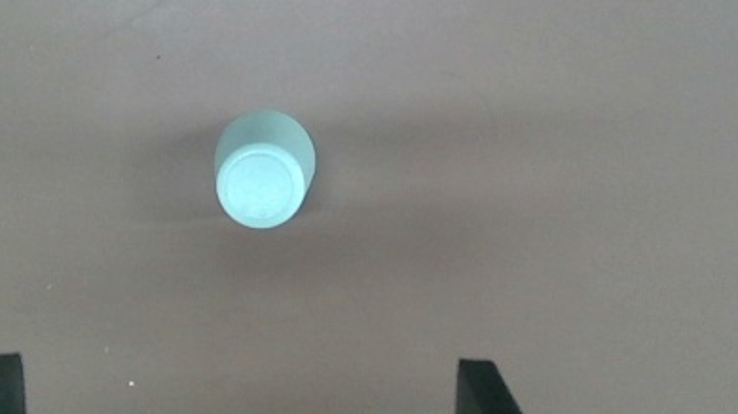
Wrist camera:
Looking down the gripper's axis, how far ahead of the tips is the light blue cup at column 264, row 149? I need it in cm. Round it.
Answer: Approx. 30cm.
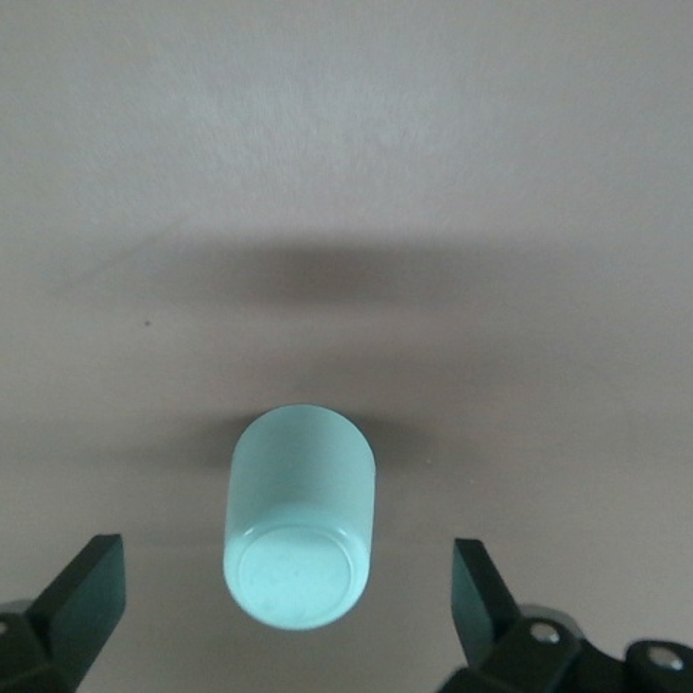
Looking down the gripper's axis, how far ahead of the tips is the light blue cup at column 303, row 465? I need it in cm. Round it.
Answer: Approx. 7cm.
